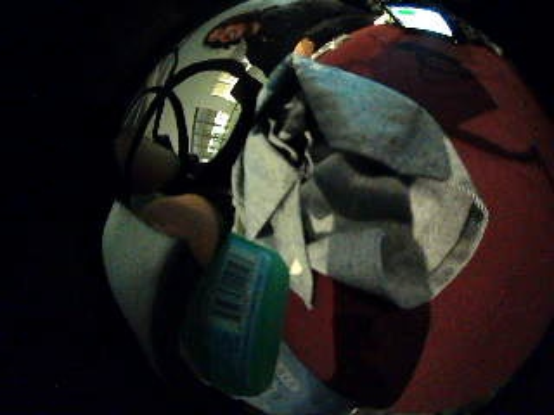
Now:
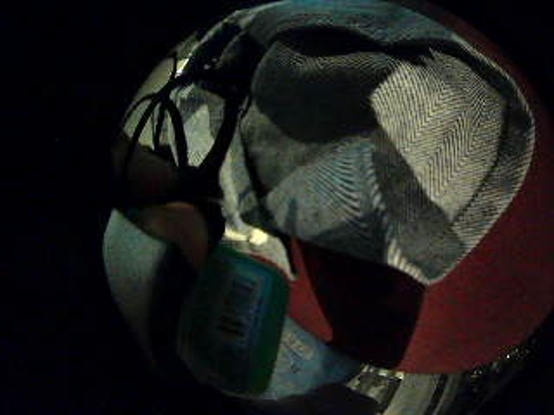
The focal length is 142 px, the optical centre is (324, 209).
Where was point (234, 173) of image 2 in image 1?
[288, 221]
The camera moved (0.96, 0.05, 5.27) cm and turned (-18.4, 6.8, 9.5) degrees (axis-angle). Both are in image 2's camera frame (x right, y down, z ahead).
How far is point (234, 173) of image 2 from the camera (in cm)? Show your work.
Match in image 1: (288, 221)
Lens distortion: too large to triangulate
Depth by eye: about 9.2 cm
